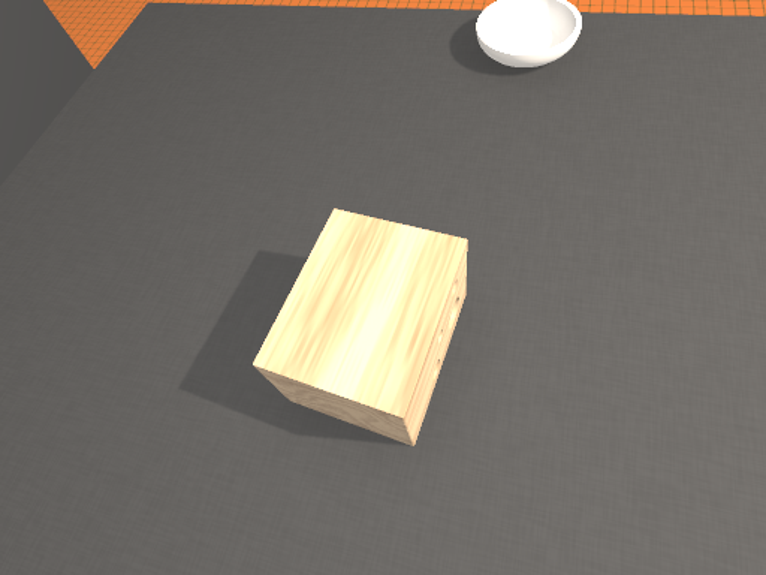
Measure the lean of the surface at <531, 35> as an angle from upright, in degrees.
90
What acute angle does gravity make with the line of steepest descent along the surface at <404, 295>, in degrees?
90
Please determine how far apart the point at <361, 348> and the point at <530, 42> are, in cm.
31.4
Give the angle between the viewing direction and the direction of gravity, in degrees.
31
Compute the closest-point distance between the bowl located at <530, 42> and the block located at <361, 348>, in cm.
19.6
